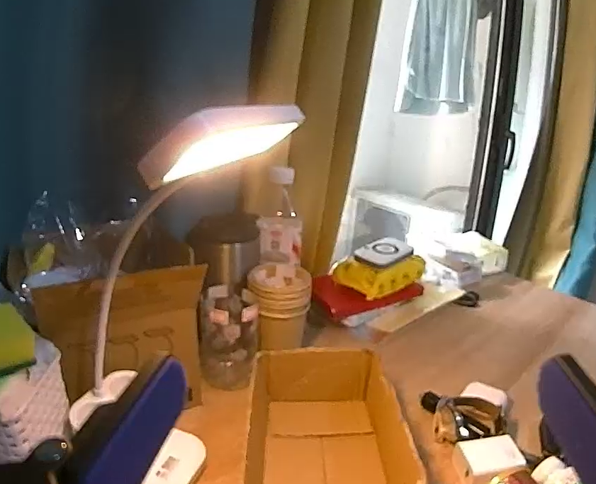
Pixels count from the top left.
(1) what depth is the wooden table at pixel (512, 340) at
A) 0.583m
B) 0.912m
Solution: A) 0.583m
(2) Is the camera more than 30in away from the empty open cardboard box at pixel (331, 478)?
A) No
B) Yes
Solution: A) No
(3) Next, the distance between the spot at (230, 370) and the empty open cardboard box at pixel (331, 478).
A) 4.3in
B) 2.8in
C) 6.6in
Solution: C) 6.6in
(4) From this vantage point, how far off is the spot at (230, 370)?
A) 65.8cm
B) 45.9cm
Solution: B) 45.9cm
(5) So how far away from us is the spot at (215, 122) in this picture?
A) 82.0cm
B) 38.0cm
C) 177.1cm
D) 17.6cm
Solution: D) 17.6cm
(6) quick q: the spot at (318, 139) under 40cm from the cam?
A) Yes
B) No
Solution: B) No
